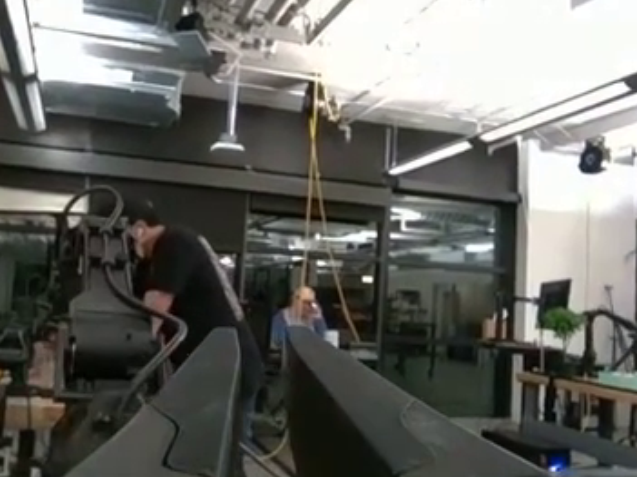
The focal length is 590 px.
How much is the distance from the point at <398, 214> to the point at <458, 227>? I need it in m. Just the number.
0.60

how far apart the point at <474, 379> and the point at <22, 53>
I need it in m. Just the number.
4.66

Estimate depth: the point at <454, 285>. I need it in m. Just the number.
5.83

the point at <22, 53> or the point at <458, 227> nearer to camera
point at <22, 53>

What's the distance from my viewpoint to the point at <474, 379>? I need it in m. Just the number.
5.73

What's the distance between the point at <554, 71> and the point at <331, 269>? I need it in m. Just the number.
2.32

